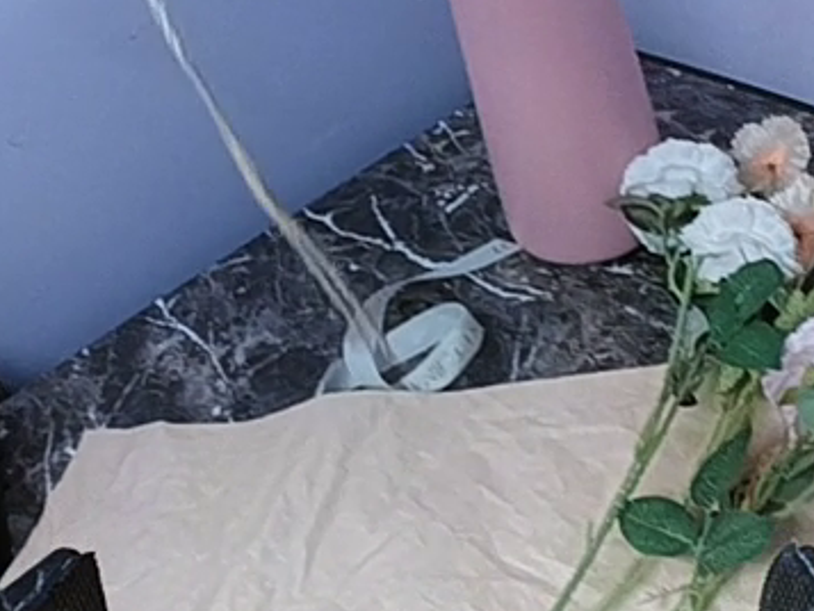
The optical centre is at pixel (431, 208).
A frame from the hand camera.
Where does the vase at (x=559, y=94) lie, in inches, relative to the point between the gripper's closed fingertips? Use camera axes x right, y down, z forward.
(3.0, -4.7, 14.3)

